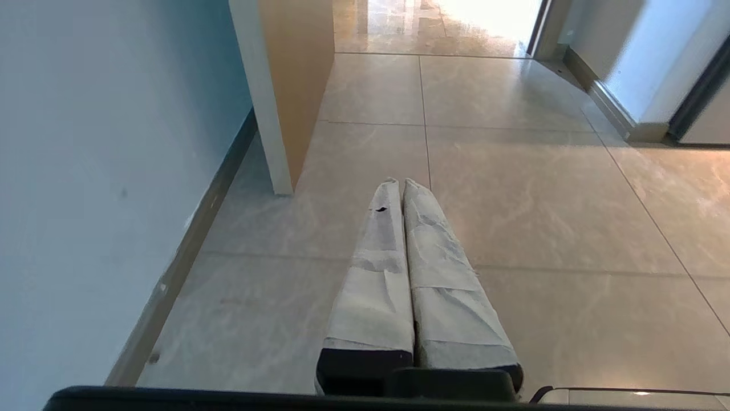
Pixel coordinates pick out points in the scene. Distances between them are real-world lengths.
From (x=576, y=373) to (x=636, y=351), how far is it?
0.150 m

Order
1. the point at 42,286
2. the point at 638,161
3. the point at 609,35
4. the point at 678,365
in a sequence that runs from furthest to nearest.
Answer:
the point at 609,35, the point at 638,161, the point at 678,365, the point at 42,286

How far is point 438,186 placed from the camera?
111.0 cm

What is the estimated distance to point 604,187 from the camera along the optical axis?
1.119 m

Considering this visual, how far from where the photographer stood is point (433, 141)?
50.21 inches

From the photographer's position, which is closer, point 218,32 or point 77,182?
point 77,182

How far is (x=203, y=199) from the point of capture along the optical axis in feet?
3.200

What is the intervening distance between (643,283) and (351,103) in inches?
43.12

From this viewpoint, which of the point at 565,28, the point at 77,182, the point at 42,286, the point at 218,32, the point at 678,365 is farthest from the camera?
the point at 565,28

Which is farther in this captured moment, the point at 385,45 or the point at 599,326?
the point at 385,45

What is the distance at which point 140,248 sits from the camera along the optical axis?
0.730 meters

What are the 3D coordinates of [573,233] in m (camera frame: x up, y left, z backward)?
(-0.056, -0.559, -0.989)

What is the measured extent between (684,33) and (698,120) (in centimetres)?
28.9

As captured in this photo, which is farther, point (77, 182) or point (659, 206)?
point (659, 206)

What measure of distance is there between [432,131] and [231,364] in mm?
973

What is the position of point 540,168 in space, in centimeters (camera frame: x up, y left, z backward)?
(13.9, -56.0, -117.9)

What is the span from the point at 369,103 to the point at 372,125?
15.8 centimetres

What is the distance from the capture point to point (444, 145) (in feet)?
4.133

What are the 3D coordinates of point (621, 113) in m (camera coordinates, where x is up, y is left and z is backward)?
(0.352, -0.918, -1.312)

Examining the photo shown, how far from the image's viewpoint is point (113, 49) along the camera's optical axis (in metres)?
0.627

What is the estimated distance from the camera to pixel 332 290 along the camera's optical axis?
0.864 meters

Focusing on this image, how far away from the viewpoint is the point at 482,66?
1.696 metres

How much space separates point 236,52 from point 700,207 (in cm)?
145.0
